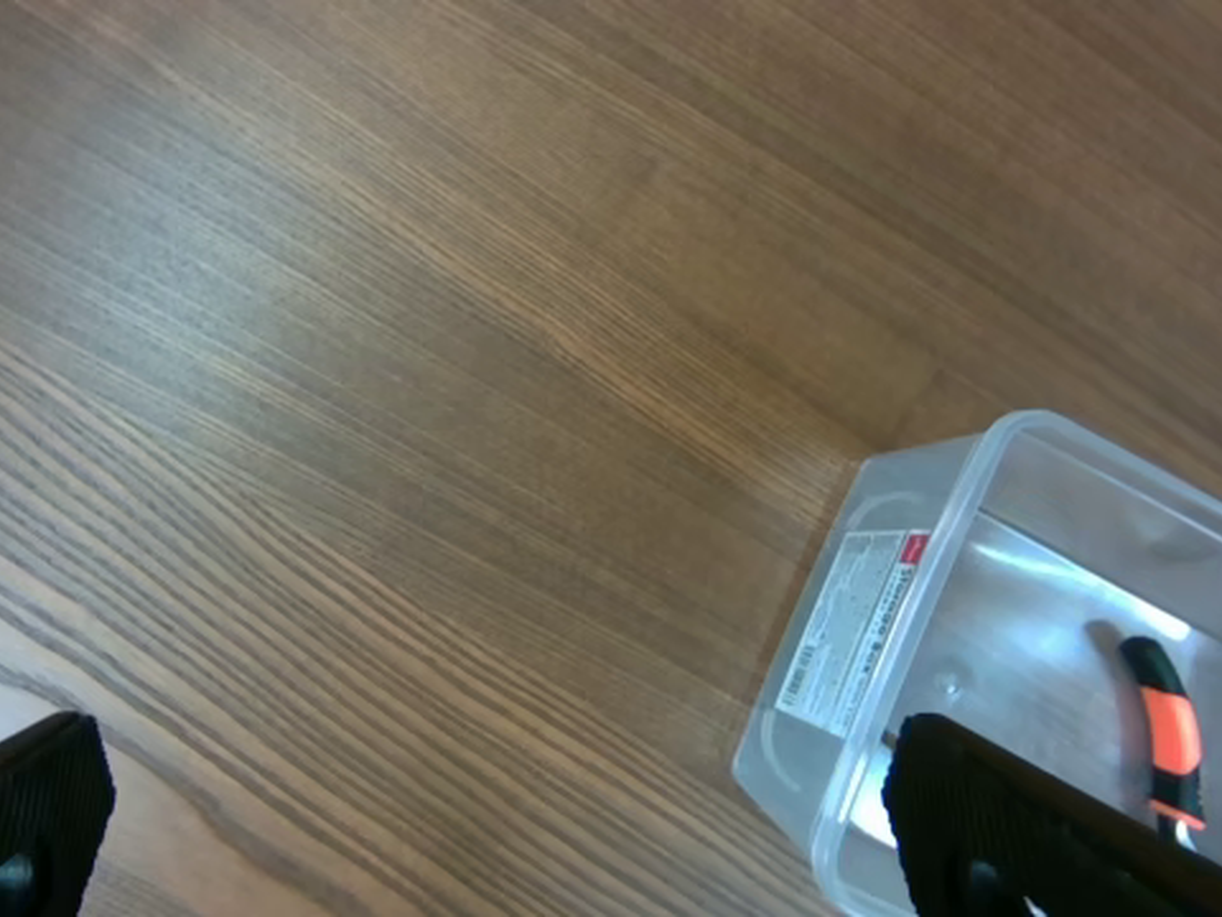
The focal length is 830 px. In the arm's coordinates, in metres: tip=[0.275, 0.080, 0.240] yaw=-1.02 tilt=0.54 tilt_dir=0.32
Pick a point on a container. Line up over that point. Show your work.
Container: pixel (1022, 548)
Where the gripper would land: (420, 579)
Gap right in the picture: about 0.280 m
Gap up in the picture: about 0.014 m
Picture right, in the arm's axes = (cos(yaw), sin(yaw)) = (cos(-1.02), sin(-1.02)) = (0.523, -0.852)
Picture up, in the arm's axes = (-sin(yaw), cos(yaw)) = (0.852, 0.523)
Move = gap right * picture right + gap up * picture up = 0.280 * (0.523, -0.852) + 0.014 * (0.852, 0.523) = (0.158, -0.231) m
Target = tip + move = (0.275, 0.080) + (0.158, -0.231) = (0.433, -0.151) m
Length of the move = sqrt(0.158^2 + (-0.231)^2) = 0.280 m
Lined up already (within 0.02 m)? 0.280 >= 0.02, so no
